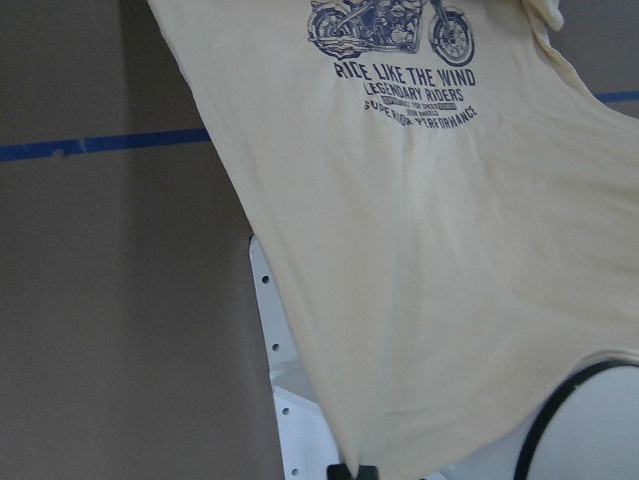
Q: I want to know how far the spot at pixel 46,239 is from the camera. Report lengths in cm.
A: about 31.2 cm
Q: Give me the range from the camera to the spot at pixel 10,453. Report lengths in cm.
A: about 31.3 cm
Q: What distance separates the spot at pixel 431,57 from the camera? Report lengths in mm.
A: about 386 mm
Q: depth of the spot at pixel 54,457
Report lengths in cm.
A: about 32.3 cm
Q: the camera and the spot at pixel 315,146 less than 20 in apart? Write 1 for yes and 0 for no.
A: 1
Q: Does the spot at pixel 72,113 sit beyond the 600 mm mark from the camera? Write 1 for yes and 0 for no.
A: 0
